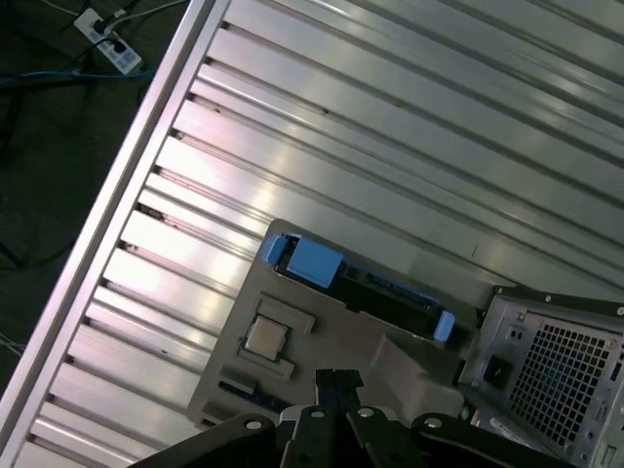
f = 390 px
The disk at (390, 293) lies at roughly 222 mm from the camera.
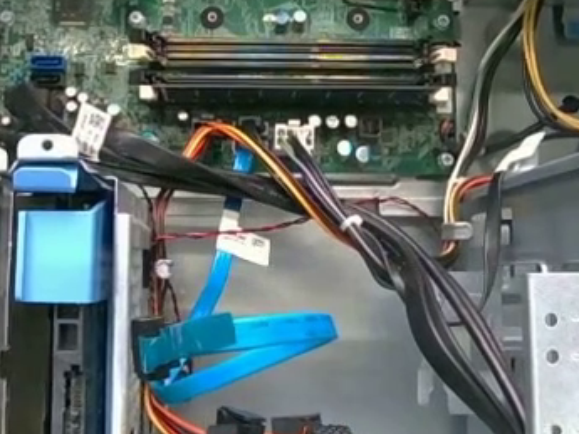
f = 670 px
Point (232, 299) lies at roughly 342 mm from the camera.
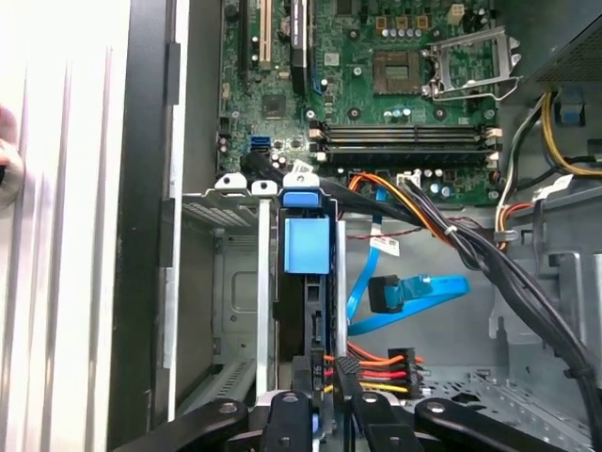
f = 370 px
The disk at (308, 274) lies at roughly 180 mm from the camera.
